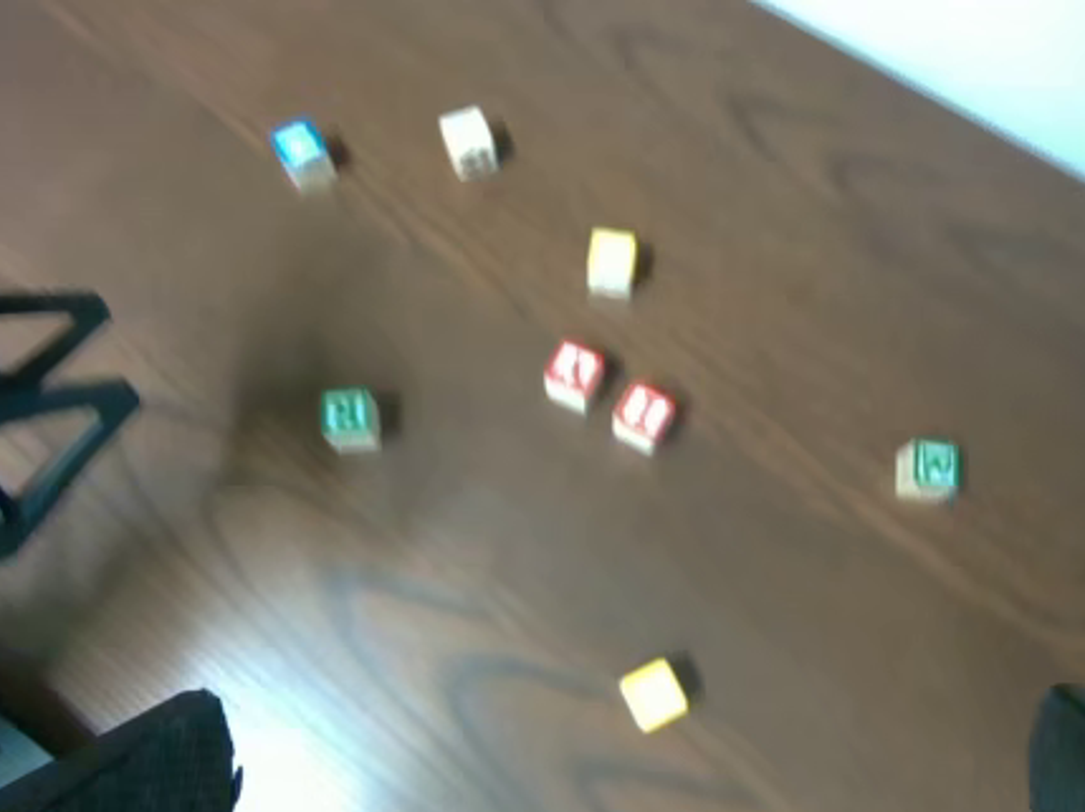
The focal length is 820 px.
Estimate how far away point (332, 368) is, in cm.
56.3
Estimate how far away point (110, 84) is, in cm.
62.8
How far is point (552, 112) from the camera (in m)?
0.633
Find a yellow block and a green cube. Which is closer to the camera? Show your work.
Yellow block: at (656, 696), depth ≈ 47.7 cm
Green cube: at (931, 456), depth ≈ 52.7 cm
Comparison: 47.7 < 52.7
Closer to the camera: yellow block
